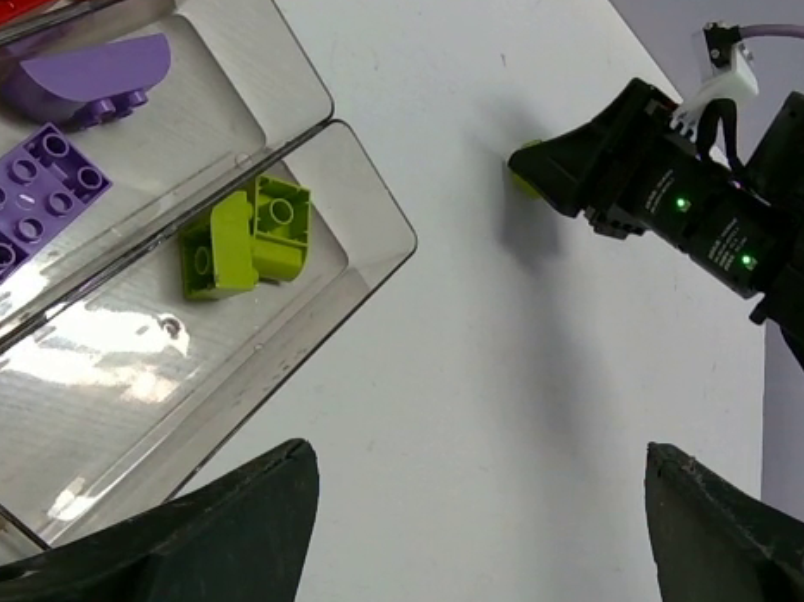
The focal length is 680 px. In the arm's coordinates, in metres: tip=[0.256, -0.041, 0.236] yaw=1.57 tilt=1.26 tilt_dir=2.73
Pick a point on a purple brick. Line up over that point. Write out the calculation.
Purple brick: at (35, 192)
Going straight down, the gripper lands at: (83, 476)
Gap right in the image ≈ -0.038 m
Gap up in the image ≈ 0.110 m
Image right, in the arm's axes = (cos(yaw), sin(yaw)) = (cos(1.57), sin(1.57)) = (0.001, 1.000)
Image up, in the arm's axes = (-sin(yaw), cos(yaw)) = (-1.000, 0.001)
Move = gap right · image right + gap up · image up = -0.038 · (0.001, 1.000) + 0.110 · (-1.000, 0.001) = (-0.110, -0.038) m
Goal = tip + move = (0.256, -0.041) + (-0.110, -0.038) = (0.146, -0.079) m
Distance to move = √((-0.110)² + (-0.038)²) = 0.116 m
Lined up to begin with (within 0.02 m)? 0.116 ≥ 0.02, so no
